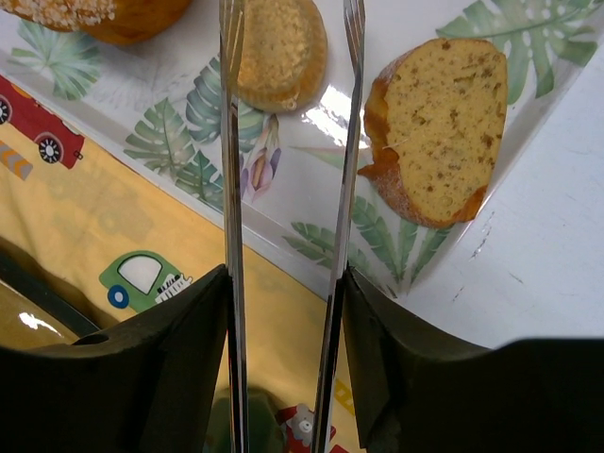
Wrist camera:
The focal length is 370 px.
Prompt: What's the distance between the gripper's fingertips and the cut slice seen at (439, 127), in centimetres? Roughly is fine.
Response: 13cm

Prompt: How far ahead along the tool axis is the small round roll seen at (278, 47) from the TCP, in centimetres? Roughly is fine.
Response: 12cm

